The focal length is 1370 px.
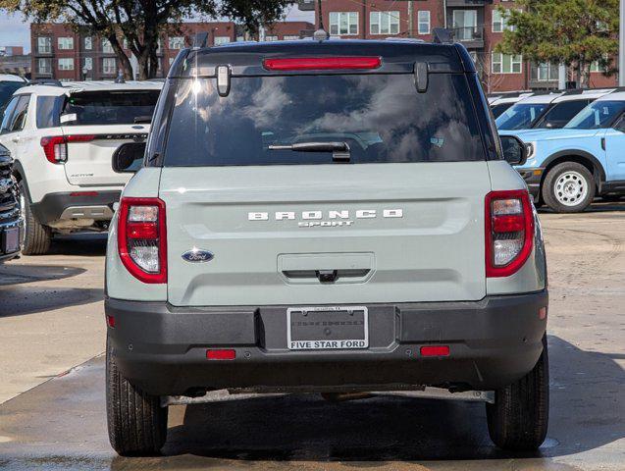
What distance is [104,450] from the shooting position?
6168 millimetres

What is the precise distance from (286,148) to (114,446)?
5.07 feet

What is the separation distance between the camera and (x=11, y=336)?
9672 mm

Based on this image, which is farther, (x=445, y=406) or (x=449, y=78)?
(x=445, y=406)

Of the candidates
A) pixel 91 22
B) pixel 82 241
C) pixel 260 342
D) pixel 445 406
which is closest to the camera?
pixel 260 342

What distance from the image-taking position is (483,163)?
5.41 metres

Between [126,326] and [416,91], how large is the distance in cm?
150

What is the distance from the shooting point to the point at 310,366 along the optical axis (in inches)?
209

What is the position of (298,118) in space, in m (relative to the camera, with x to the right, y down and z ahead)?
(-0.06, -0.47, 5.52)

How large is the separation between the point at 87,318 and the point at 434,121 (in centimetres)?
557

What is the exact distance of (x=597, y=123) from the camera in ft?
69.6

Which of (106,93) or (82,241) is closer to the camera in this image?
(106,93)

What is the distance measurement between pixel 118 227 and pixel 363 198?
3.21 ft

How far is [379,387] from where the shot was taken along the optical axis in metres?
5.50

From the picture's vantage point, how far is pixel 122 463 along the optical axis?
5914 mm

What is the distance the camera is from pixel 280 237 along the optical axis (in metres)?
5.28

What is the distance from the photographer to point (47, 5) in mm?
34125

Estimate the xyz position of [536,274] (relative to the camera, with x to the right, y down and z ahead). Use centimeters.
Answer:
(88, 15, 542)

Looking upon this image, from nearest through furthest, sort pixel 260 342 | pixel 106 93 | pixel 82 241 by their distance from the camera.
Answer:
pixel 260 342
pixel 106 93
pixel 82 241

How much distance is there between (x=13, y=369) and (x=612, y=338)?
3982 millimetres

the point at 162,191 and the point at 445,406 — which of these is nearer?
the point at 162,191

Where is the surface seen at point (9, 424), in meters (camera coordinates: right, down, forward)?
(-1.50, 0.93, 6.77)

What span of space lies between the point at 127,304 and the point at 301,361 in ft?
2.38
